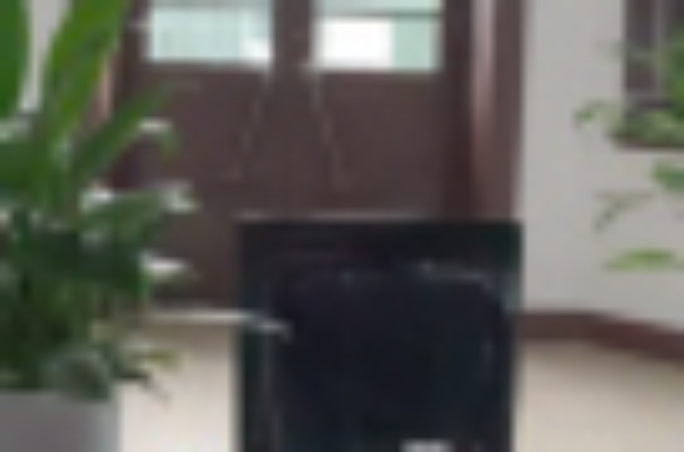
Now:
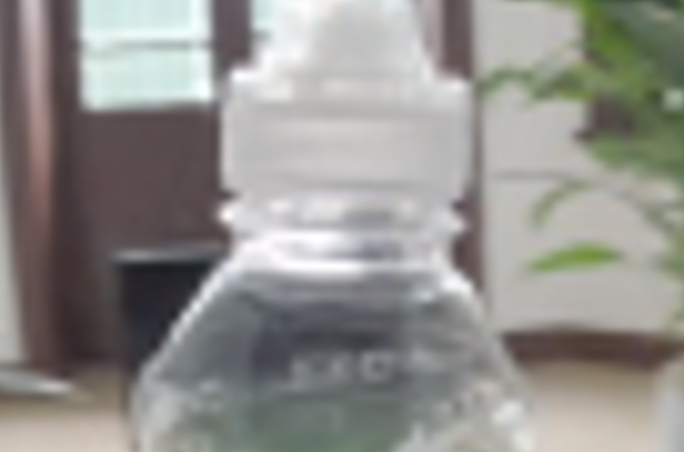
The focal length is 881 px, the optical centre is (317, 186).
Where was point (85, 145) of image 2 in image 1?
[145, 94]
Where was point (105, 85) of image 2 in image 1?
[168, 39]
